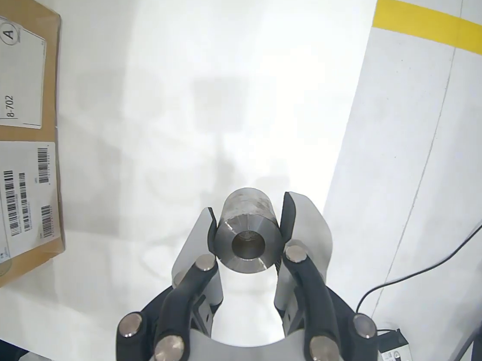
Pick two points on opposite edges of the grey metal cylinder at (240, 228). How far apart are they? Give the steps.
True span ~ 3.1 cm
Endpoints: (218, 223), (282, 240)
Span in the image = sqrt((282 - 218)**2 + (240 - 223)**2) = 66 px
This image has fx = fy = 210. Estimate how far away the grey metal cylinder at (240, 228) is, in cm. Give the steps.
Depth = focal length * true span / span in the image = 210 * 3.1 / 66 = 9.9 cm
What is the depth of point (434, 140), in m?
0.653
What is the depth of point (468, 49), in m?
0.580
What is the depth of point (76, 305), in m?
0.251
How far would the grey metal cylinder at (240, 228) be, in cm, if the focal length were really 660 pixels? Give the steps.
Depth = focal length * true span / span in the image = 660 * 3.1 / 66 = 31.0 cm
